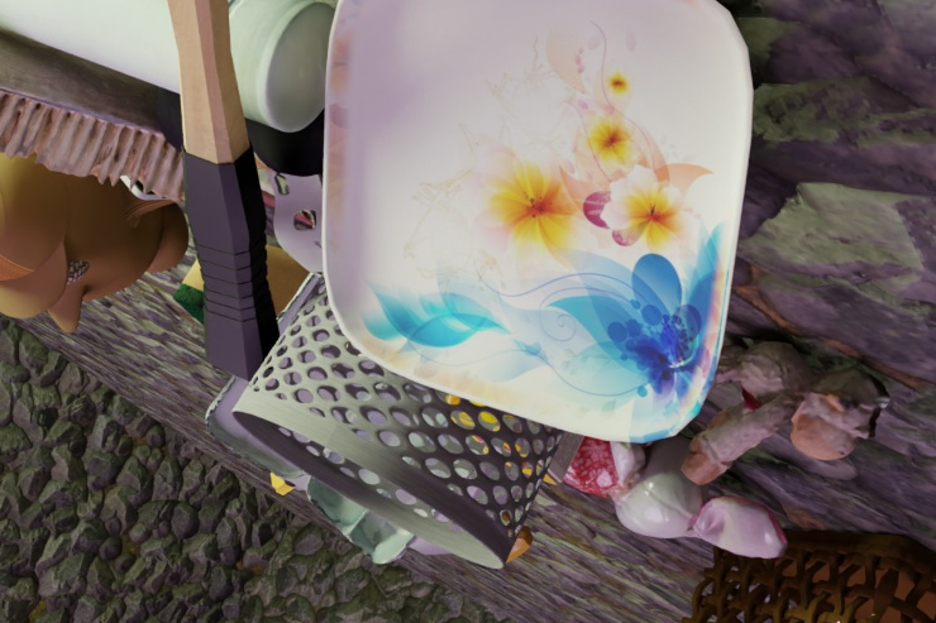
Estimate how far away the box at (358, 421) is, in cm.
84.0
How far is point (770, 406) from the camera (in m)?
0.597
